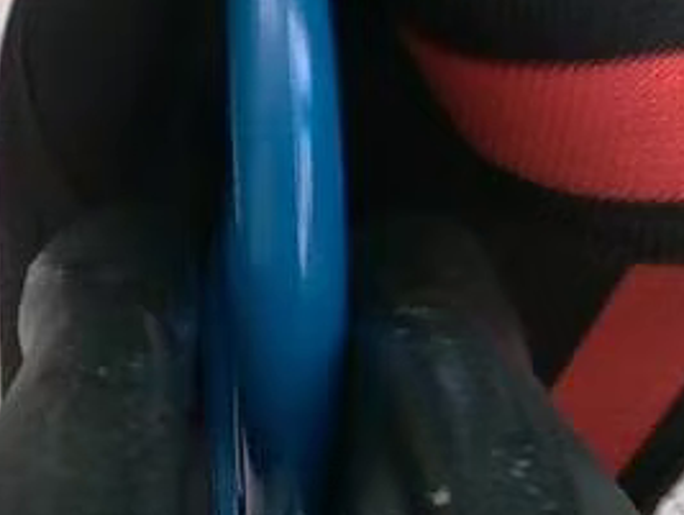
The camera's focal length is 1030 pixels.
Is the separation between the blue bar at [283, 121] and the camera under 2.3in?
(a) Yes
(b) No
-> (b)
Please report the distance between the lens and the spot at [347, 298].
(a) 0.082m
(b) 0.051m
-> (a)
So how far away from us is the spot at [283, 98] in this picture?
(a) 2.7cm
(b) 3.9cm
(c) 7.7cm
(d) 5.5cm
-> (c)
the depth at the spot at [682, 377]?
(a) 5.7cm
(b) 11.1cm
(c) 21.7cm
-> (b)
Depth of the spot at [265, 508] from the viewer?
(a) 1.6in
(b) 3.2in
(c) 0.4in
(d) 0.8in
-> (b)
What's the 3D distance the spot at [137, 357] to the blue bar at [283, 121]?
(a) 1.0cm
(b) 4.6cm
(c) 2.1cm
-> (c)
